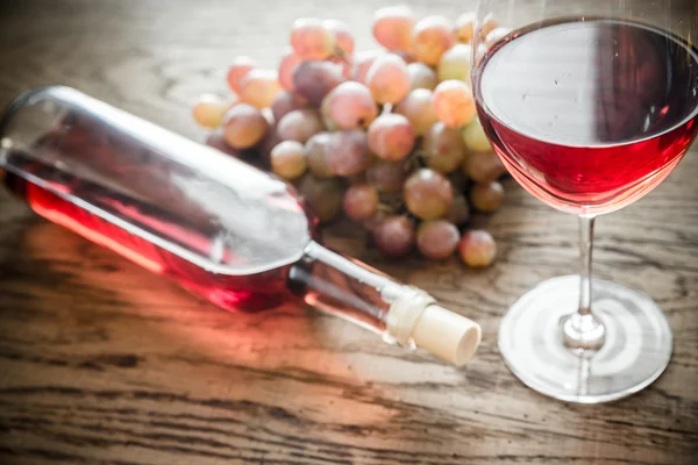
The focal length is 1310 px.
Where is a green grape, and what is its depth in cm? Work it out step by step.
Position in the image: (428, 194)
Edges: (413, 173), (442, 215)
Apparent size = √((442 - 413)² + (215 - 173)²) = 51 px
Real size ≈ 2.4 cm
Distance = focal length · real size / apparent size = 1310 · 2.4 / 51 = 61.6 cm
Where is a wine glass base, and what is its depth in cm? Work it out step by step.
Position in the image: (585, 369)
Edges: (499, 337), (671, 347)
Apparent size = √((671 - 499)² + (347 - 337)²) = 172 px
Real size ≈ 7.5 cm
Distance = focal length · real size / apparent size = 1310 · 7.5 / 172 = 57.1 cm
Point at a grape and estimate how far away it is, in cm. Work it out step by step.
Position in the image: (317, 79)
Edges: (296, 87), (341, 70)
Apparent size = √((341 - 296)² + (87 - 70)²) = 48 px
Real size ≈ 2.4 cm
Distance = focal length · real size / apparent size = 1310 · 2.4 / 48 = 65.5 cm
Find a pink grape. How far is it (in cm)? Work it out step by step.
Position in the image: (443, 148)
Edges: (437, 122), (449, 172)
Apparent size = √((449 - 437)² + (172 - 122)²) = 51 px
Real size ≈ 2.4 cm
Distance = focal length · real size / apparent size = 1310 · 2.4 / 51 = 61.6 cm
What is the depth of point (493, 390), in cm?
55.7
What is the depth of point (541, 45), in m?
0.514
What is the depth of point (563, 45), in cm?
51.2
